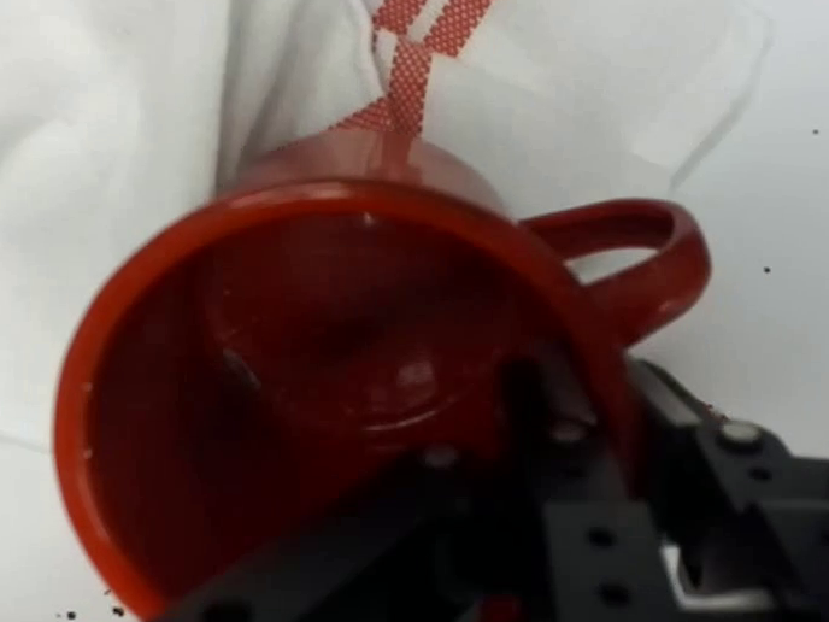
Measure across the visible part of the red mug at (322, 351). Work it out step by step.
Actual size: about 12.1 cm
Edges: (54, 429), (702, 241)
Apparent size = sqrt((702 - 54)^2 + (429 - 241)^2) = 675 px
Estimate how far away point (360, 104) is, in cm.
21.6
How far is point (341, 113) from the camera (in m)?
0.217
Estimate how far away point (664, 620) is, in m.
0.086
